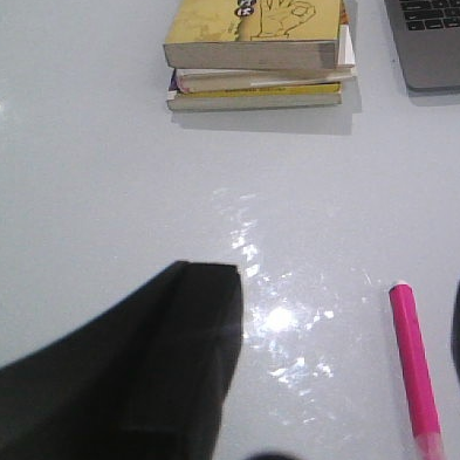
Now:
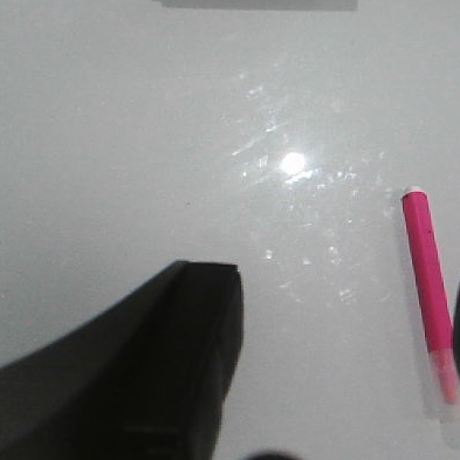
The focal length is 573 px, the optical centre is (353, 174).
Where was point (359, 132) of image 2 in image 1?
[351, 234]
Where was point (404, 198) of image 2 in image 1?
[391, 291]
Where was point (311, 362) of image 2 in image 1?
[298, 447]
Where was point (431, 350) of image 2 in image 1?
[416, 434]
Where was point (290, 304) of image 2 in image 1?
[280, 390]
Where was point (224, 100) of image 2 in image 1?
[228, 203]
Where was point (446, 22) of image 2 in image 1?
[428, 146]
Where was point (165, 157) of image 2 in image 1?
[170, 251]
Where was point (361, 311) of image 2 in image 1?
[348, 398]
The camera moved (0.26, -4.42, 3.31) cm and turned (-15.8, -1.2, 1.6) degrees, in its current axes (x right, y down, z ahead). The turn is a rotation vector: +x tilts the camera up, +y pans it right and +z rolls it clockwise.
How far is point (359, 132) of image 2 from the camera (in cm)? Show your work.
In image 1: (351, 234)
Lens distortion: small
Without the rotation = (351, 234) rotated by (15.8, 1.2, -1.6) degrees = (363, 75)
Parallax in y = 75 - 132 = -57 px
Pixels from centre = 75 - 174 = -99 px
Depth = (focal length × move down - pixels from centre × move ahead) / parallax = (573 × (-4.42) - (-99) × 3.31) / (-57) = (-2532.66 - (-327.69)) / (-57) = -2204.97 / (-57) = 38.7 cm
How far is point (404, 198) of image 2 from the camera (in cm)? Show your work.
In image 1: (391, 291)
Lens distortion: small
Without the rotation = (391, 291) rotated by (15.8, 1.2, -1.6) degrees = (403, 130)
Parallax in y = 130 - 198 = -68 px
Pixels from centre = 130 - 174 = -44 px
Depth = (focal length × move down - pixels from centre × move ahead) / parallax = (573 × (-4.42) - (-44) × 3.31) / (-68) = (-2532.66 - (-145.64)) / (-68) = -2387.02 / (-68) = 35.1 cm
